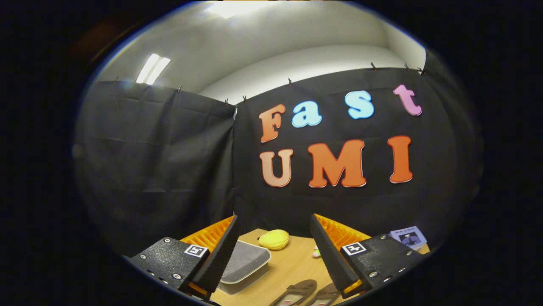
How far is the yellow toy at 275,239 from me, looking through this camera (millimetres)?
593 mm
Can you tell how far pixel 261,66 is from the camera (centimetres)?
202.2 cm
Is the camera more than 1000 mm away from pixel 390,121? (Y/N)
N
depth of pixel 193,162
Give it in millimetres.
984 mm
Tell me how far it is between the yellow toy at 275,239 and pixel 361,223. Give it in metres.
0.529 m
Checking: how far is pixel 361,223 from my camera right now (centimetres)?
64.5 cm
